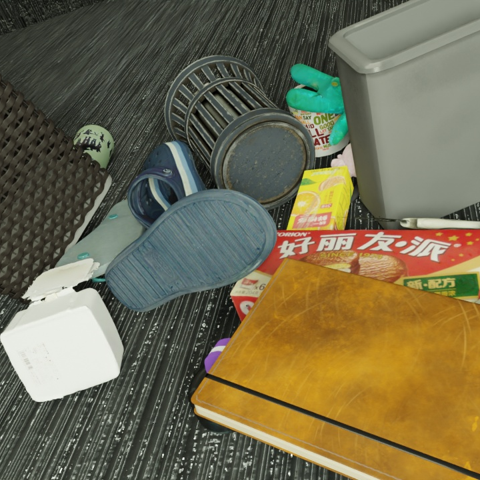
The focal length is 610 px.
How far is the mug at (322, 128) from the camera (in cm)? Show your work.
Edges: (290, 105), (320, 157)
Real span across the view ~ 8.9 cm
Apparent span = sqrt((320 - 290)**2 + (157 - 105)**2) = 60 px
Distance = focal length * real span / apparent span = 610 * 8.9 / 60 = 90.5 cm
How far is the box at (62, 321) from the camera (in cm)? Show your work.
Edges: (44, 272), (80, 391)
Real span across the view ~ 14.2 cm
Apparent span = sqrt((80 - 44)**2 + (391 - 272)**2) = 124 px
Distance = focal length * real span / apparent span = 610 * 14.2 / 124 = 69.9 cm
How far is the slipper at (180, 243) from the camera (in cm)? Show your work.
Edges: (109, 289), (267, 211)
Real span across the view ~ 19.7 cm
Apparent span = sqrt((267 - 109)**2 + (289 - 211)**2) = 176 px
Distance = focal length * real span / apparent span = 610 * 19.7 / 176 = 68.3 cm
